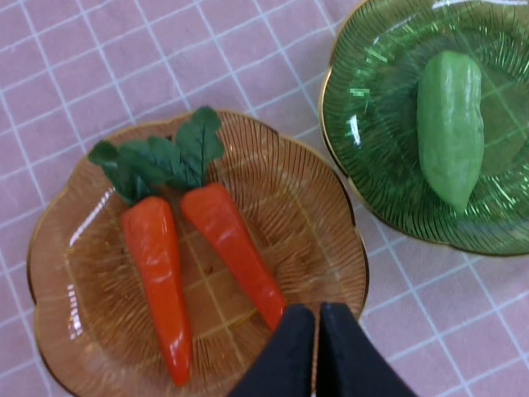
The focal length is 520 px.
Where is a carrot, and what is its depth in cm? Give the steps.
Position in the image: (148, 221)
Opposite edges: (117, 148), (191, 348)
Apparent size = sqrt((191 - 117)^2 + (348 - 148)^2) = 213 px
Physical size: about 16.0 cm
Distance = focal length * physical size / apparent size = 520 * 16.0 / 213 = 39.1 cm
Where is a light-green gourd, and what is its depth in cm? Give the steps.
Position in the image: (448, 93)
Opposite edges: (447, 51), (453, 207)
Apparent size = sqrt((453 - 447)^2 + (207 - 51)^2) = 156 px
Physical size: about 12.1 cm
Distance = focal length * physical size / apparent size = 520 * 12.1 / 156 = 40.3 cm
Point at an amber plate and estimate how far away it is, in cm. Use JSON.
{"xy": [94, 334], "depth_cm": 39.7}
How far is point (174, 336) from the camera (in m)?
0.38
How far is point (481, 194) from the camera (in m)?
0.41
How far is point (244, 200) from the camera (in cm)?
42.0
